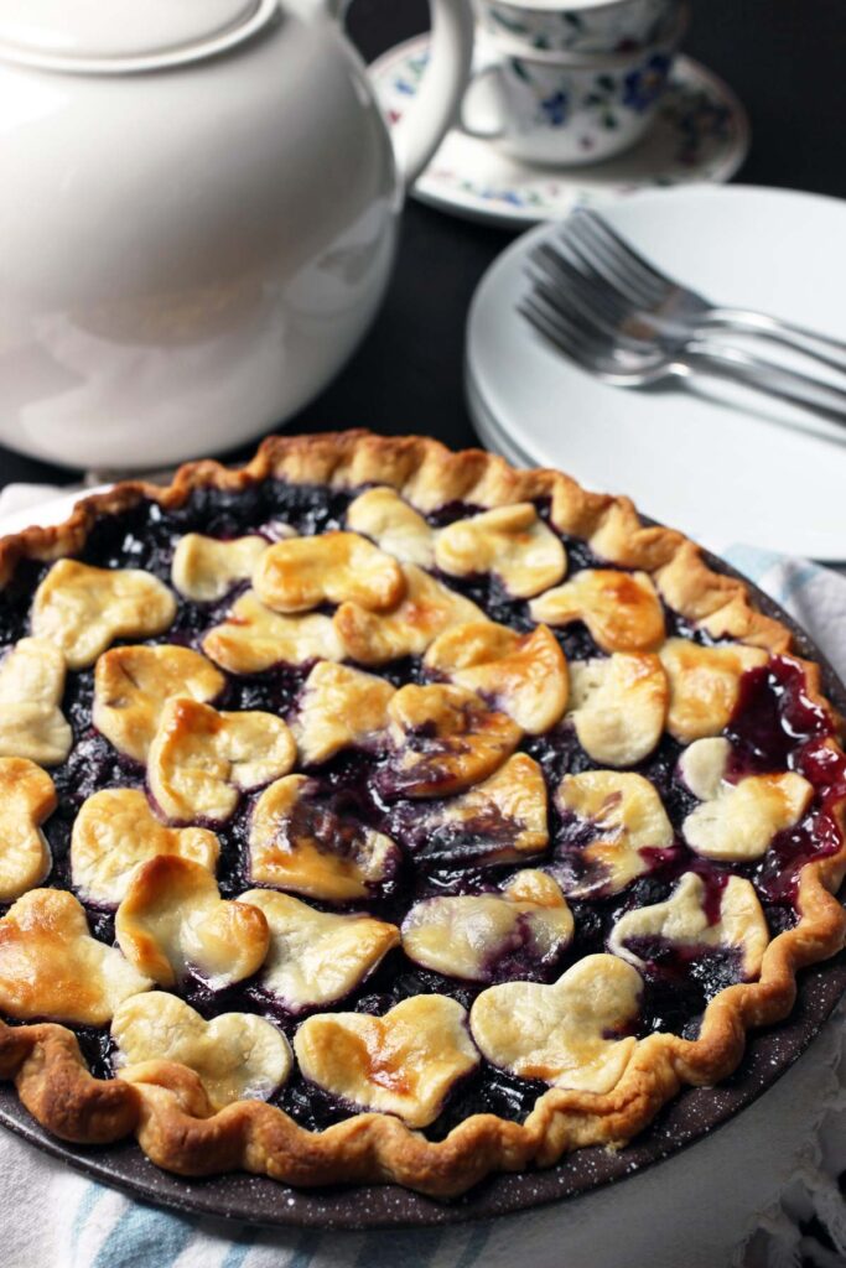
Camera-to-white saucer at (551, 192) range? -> 94.9 cm
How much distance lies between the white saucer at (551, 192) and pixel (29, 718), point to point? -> 39.1 cm
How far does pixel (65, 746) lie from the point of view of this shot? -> 64.7 cm
